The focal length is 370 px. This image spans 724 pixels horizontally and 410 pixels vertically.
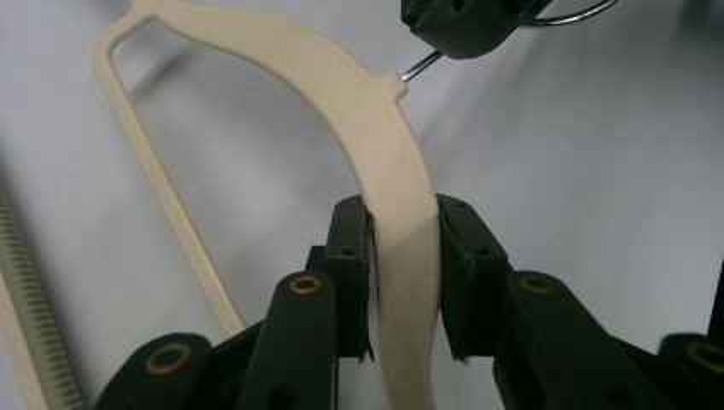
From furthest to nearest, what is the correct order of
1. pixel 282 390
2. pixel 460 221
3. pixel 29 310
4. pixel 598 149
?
1. pixel 598 149
2. pixel 29 310
3. pixel 460 221
4. pixel 282 390

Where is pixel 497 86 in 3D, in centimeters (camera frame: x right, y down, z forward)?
(5.4, -4.7, 14.6)

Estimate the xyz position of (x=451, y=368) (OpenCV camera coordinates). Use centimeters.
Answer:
(2.6, 4.7, 10.8)

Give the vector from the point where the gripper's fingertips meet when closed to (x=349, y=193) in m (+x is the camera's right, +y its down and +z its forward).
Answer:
(-0.014, -0.011, 0.014)

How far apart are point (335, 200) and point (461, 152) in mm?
50

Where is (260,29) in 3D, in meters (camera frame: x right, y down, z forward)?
(-0.026, -0.045, 0.095)

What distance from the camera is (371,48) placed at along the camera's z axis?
15.0cm

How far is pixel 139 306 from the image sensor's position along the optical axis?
0.112m

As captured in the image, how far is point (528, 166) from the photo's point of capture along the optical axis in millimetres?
135

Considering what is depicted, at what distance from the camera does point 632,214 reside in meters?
0.130

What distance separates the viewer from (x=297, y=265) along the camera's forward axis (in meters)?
0.118

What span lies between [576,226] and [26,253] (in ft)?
0.587

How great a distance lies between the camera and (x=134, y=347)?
0.108 meters

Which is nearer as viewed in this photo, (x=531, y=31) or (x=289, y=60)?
(x=289, y=60)

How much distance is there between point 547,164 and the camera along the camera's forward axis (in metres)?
0.136

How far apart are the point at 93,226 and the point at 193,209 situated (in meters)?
0.032

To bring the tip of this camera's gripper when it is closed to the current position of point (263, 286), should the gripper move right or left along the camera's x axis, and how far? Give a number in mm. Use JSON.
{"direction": "left", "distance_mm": 40}

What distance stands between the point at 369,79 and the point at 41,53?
5.45 inches

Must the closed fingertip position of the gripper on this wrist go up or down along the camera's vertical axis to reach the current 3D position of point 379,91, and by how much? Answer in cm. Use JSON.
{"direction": "up", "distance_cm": 3.4}

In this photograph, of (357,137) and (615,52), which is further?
(615,52)

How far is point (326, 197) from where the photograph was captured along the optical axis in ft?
0.416

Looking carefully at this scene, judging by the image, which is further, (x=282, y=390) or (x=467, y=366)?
(x=467, y=366)

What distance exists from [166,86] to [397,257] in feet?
0.372

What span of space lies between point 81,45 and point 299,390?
0.540 feet

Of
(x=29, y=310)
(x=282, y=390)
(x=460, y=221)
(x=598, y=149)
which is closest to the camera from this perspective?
(x=282, y=390)

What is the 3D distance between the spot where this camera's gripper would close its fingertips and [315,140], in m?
0.045

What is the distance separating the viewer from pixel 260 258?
0.118 m
